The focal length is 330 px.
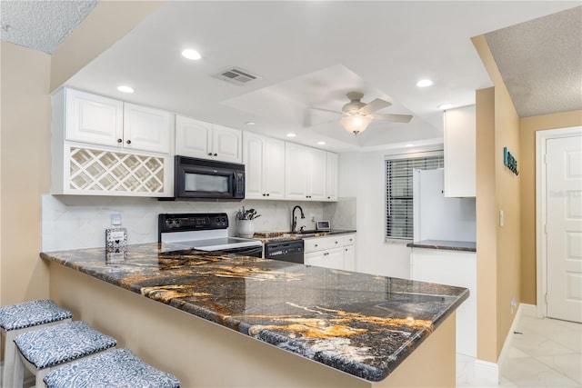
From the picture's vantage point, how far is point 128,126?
2701 mm

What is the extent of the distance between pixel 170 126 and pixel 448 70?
2.29m

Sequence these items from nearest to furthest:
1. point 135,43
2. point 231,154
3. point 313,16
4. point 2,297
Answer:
point 313,16 < point 135,43 < point 2,297 < point 231,154

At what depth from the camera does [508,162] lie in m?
2.96

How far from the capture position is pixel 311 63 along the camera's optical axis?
1.97 metres

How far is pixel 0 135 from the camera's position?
2355 millimetres

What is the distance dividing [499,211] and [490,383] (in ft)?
4.08

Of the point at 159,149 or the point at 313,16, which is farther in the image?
the point at 159,149

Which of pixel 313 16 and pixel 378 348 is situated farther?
pixel 313 16

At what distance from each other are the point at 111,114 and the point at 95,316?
151 centimetres

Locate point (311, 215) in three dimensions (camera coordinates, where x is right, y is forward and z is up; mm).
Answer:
(322, 5203, -343)

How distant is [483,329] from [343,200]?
9.98 ft

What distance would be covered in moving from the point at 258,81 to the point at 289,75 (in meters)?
0.24

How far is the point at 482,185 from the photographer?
2.44 m

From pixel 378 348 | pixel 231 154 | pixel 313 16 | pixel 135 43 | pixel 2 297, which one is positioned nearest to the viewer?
pixel 378 348

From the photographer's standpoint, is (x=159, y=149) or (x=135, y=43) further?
(x=159, y=149)

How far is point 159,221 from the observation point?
314 cm

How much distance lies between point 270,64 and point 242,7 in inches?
22.5

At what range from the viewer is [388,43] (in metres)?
1.72

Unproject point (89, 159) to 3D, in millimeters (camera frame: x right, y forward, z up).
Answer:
(-1542, 2531, 265)

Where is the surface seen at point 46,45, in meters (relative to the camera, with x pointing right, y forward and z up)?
(-1.86, 2.52, 1.13)

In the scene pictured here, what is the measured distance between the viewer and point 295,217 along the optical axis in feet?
15.9

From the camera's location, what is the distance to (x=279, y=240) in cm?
373
